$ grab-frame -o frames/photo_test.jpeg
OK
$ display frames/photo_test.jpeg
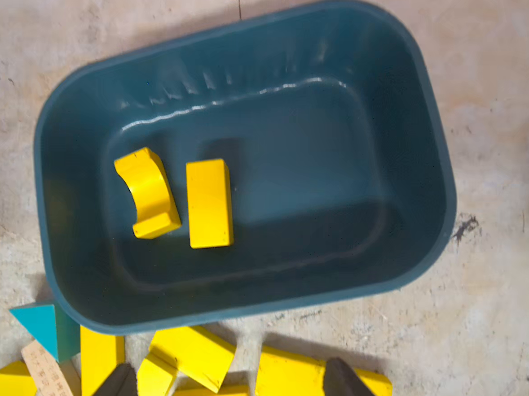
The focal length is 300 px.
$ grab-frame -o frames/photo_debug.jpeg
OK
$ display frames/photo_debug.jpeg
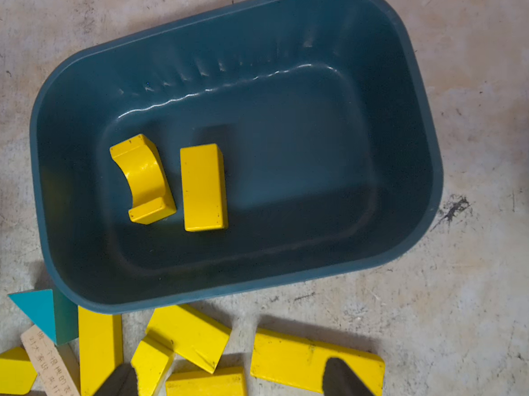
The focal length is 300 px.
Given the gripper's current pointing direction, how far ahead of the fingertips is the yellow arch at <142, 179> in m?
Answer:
0.161 m
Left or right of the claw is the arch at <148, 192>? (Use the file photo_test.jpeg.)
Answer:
left
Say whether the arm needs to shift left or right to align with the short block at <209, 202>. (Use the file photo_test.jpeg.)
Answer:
left
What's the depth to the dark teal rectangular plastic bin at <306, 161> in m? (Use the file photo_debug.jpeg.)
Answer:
0.238 m
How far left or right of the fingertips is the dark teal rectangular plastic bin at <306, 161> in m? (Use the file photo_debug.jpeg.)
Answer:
right by 0.061 m
